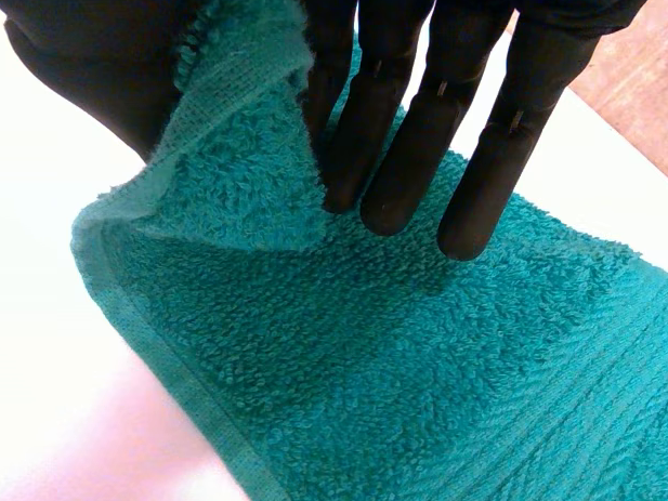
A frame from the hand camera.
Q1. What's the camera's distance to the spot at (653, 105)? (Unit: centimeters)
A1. 55.3 cm.

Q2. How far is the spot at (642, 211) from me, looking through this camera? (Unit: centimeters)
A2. 39.9 cm.

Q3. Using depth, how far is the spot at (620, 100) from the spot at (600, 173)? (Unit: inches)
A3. 9.8 in.

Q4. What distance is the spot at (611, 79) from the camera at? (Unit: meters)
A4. 0.582 m.

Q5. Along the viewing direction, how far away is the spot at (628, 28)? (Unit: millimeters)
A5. 557 mm.

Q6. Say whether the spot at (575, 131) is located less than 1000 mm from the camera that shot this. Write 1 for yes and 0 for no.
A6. 1

